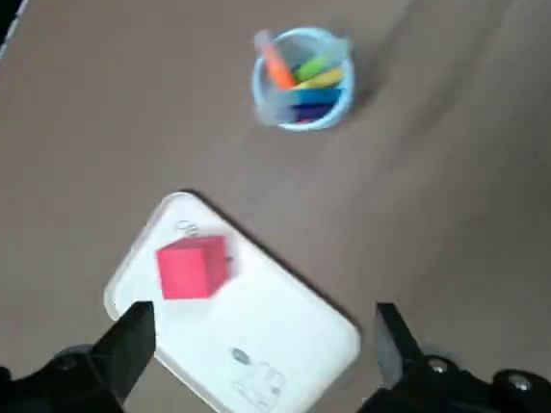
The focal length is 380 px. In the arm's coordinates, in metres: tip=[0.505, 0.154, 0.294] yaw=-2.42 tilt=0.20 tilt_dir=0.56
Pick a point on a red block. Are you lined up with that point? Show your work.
Red block: at (190, 270)
Where the gripper would land: (333, 207)
Gap right in the image ≈ -0.152 m
Gap up in the image ≈ -0.065 m
Image right, in the arm's axes = (cos(yaw), sin(yaw)) = (cos(-2.42), sin(-2.42)) = (-0.751, -0.661)
Image up, in the arm's axes = (-sin(yaw), cos(yaw)) = (0.661, -0.751)
Move = gap right · image right + gap up · image up = -0.152 · (-0.751, -0.661) + (-0.065) · (0.661, -0.751) = (0.071, 0.149) m
Target = tip + move = (0.505, 0.154) + (0.071, 0.149) = (0.576, 0.303) m
Length of the move = √(0.071² + 0.149²) = 0.165 m
Lined up (within 0.02 m)? 0.165 ≥ 0.02, so no
